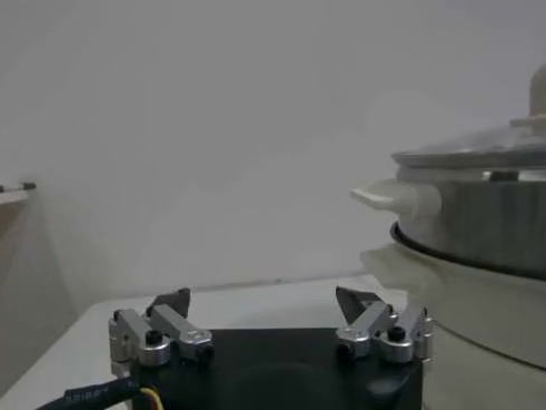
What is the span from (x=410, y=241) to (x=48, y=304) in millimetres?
639

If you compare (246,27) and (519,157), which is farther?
(246,27)

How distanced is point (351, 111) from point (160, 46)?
343 millimetres

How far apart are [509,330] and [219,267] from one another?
486mm

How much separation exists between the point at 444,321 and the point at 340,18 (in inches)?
20.65

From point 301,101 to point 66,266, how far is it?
0.511m

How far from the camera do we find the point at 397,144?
0.654 metres

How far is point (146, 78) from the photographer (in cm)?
60.5

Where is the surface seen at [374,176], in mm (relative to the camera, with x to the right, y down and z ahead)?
(177, -50, 659)

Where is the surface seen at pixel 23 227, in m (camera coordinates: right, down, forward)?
(-0.446, 0.041, 0.617)

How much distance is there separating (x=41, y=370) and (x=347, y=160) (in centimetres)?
54.6

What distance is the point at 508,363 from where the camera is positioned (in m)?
0.239

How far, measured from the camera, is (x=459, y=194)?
9.62 inches

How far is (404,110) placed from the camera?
64.8cm

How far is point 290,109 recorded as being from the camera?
0.631m

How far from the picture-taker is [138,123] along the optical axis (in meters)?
0.613

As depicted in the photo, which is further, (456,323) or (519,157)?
(456,323)

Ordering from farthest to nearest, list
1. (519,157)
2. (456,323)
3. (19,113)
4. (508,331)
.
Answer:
(19,113) > (456,323) > (508,331) > (519,157)

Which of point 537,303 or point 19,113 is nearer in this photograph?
point 537,303

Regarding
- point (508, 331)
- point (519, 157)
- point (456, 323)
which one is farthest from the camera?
point (456, 323)

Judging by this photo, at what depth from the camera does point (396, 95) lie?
64.4 cm

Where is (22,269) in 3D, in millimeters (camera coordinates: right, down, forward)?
(-455, 116, 625)

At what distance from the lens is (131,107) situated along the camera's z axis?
609 millimetres
